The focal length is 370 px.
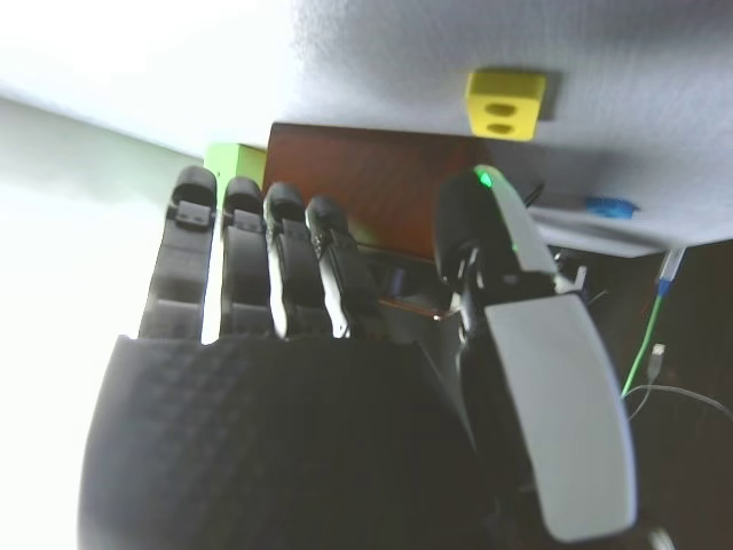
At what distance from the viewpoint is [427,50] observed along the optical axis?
0.108 meters

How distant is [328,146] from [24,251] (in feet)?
1.060

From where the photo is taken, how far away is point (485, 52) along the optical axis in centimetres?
10.2

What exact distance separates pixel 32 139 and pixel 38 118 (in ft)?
0.061

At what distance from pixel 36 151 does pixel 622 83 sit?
1.389 feet

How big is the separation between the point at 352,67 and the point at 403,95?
0.085 ft

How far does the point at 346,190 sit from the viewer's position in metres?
0.198

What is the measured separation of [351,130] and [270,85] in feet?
0.170

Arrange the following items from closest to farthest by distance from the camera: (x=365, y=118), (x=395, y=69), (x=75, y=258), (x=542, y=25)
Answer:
1. (x=542, y=25)
2. (x=395, y=69)
3. (x=365, y=118)
4. (x=75, y=258)

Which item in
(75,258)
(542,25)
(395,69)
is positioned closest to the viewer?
(542,25)

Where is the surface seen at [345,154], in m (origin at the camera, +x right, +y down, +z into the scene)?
(-0.013, -0.077, 0.199)

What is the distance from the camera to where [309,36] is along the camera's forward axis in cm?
11.2

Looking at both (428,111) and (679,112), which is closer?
(679,112)

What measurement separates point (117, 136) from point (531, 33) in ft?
1.312

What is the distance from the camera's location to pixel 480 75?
11.3 centimetres

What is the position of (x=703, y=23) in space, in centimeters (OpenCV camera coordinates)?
(7.2, -5.8, 7.2)

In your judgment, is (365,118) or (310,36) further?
(365,118)

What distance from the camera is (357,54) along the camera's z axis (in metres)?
0.118

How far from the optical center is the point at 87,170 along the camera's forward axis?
1.115 feet

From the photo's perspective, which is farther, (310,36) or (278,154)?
(278,154)

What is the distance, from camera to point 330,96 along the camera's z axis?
159 millimetres

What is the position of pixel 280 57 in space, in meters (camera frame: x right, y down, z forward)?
(-0.032, -0.087, 0.130)

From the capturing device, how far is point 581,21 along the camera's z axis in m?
0.080
